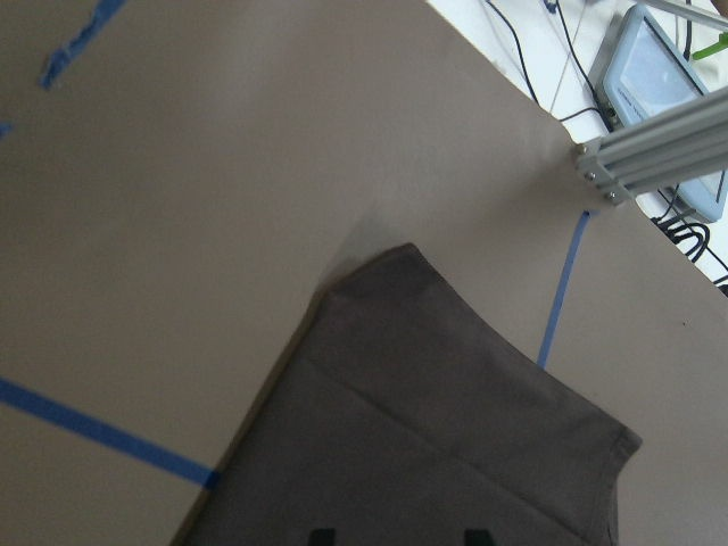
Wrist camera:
Q: Let me know the depth of the point at (175, 233). Answer in cm.
A: 30.3 centimeters
Q: The point at (385, 204) from the point at (671, 514), distance? Answer in cm.
A: 40.8 centimeters
Q: The point at (421, 331) — depth? Answer in cm.
A: 37.9 centimeters
Q: What is the distance between the camera and the point at (679, 516)? Answer in cm.
A: 50.4 centimeters
